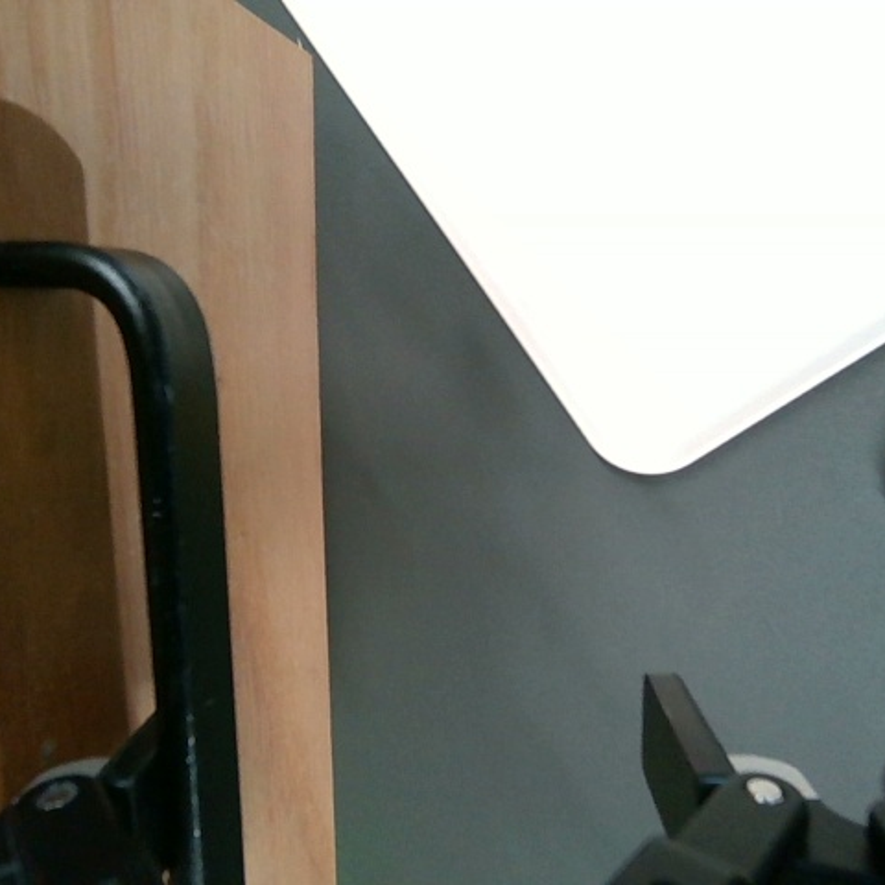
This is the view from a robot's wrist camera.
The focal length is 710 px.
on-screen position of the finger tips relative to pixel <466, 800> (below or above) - above
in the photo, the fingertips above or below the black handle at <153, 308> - below
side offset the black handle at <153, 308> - left: 1.5 in
